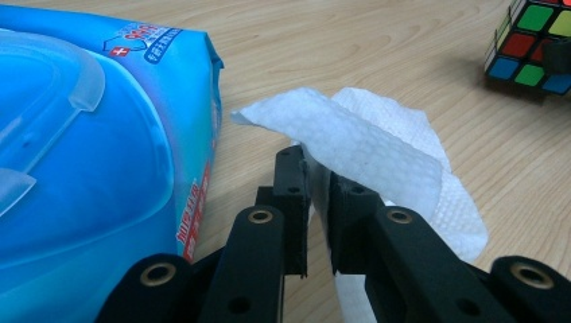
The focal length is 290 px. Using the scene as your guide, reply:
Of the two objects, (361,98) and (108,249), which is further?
(361,98)

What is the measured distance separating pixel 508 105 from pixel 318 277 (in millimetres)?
213

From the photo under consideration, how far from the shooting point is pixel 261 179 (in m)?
0.17

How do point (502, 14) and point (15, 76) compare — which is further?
point (502, 14)

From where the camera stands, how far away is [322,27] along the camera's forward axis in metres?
0.29

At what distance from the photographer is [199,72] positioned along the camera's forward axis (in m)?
0.14

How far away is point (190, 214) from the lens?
11.5 cm

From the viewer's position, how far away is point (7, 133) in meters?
0.08

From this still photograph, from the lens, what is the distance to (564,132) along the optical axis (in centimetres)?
21.3

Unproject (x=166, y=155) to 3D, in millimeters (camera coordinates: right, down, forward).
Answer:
(-43, -2, 105)

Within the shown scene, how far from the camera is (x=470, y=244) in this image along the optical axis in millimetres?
133

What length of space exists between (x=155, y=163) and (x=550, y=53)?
253 mm

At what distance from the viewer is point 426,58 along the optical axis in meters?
0.27

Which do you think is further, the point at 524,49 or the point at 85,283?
the point at 524,49

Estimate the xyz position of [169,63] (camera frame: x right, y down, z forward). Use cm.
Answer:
(-5.0, -4.2, 12.5)

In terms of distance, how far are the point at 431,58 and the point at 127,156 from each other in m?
0.27

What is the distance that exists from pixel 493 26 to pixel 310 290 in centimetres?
36.4

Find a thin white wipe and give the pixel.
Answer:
[377, 155]
